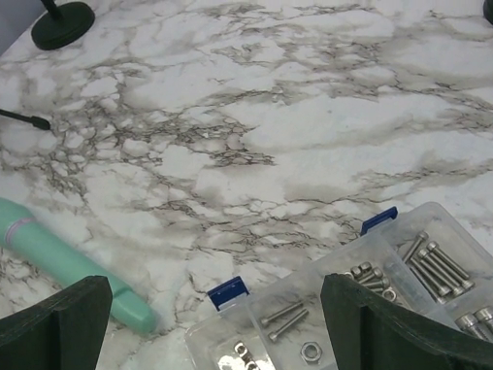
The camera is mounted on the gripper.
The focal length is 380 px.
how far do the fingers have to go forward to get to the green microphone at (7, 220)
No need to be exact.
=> That'd be 6in.
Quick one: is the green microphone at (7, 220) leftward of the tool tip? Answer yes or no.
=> Yes.
